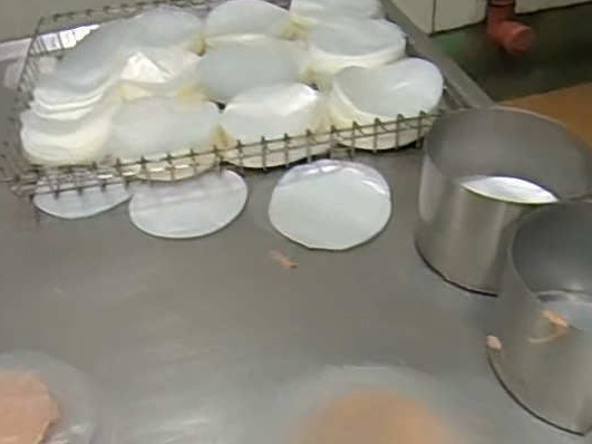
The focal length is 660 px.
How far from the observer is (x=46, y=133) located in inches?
30.66

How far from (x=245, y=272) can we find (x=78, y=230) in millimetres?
201

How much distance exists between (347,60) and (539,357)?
0.481m

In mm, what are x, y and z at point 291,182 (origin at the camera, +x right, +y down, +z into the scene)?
(-5, -43, 725)

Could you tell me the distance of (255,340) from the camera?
22.41 inches

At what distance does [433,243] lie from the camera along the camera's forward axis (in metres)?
0.617

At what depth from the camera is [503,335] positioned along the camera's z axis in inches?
20.31

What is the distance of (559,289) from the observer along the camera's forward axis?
54.7 cm

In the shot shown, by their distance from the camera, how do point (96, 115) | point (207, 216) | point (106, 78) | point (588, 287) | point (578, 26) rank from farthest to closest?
point (578, 26)
point (106, 78)
point (96, 115)
point (207, 216)
point (588, 287)

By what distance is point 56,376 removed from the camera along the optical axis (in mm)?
528

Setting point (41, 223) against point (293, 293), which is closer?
point (293, 293)

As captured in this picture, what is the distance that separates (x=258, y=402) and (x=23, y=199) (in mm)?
375

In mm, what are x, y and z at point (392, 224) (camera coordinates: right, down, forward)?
(97, 3, 665)

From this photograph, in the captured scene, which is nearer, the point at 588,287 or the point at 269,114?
the point at 588,287

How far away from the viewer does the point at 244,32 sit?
95.1cm

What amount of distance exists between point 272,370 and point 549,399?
0.213 m

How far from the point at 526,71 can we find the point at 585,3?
0.298 m

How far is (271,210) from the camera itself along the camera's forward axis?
695 mm

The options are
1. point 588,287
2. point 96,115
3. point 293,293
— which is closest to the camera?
point 588,287

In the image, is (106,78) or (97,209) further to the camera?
(106,78)

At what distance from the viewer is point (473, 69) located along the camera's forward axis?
2.424 meters

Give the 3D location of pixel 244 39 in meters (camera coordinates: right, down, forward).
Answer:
(-0.073, -0.260, 0.942)

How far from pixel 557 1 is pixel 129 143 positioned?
84.45 inches
